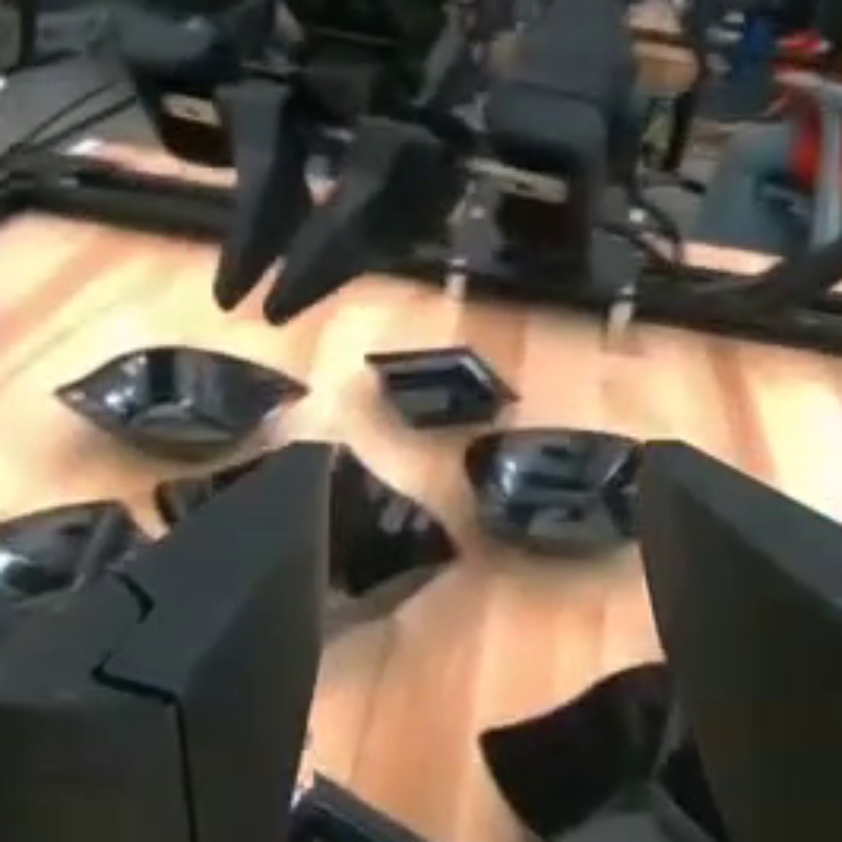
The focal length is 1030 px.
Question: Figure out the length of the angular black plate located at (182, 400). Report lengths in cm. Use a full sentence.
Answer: Physically, the angular black plate located at (182, 400) is about 9.7 cm in length.

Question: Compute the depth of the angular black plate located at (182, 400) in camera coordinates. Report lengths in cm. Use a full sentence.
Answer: By my estimate, the angular black plate located at (182, 400) is 46.4 cm from the camera.

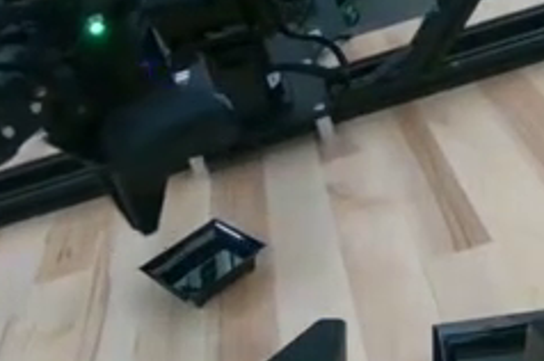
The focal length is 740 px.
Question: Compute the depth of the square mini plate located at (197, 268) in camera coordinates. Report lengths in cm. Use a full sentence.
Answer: By my estimate, the square mini plate located at (197, 268) is 46.9 cm from the camera.

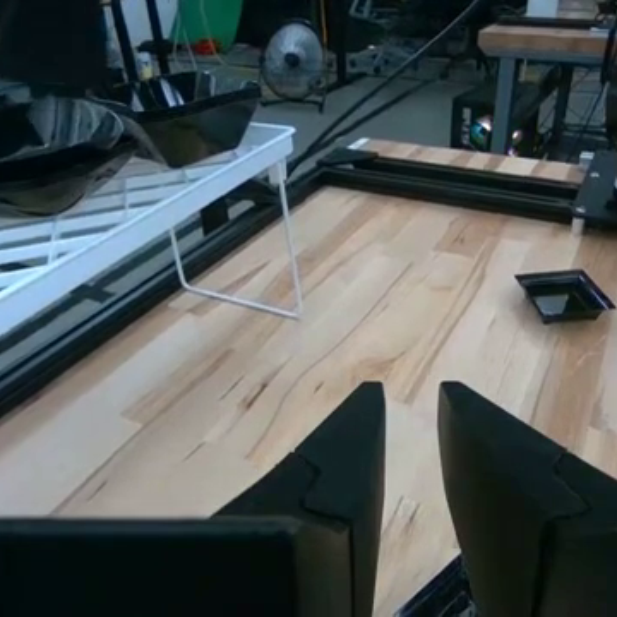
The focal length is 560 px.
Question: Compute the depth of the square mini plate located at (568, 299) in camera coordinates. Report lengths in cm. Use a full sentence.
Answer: By my estimate, the square mini plate located at (568, 299) is 45.6 cm from the camera.

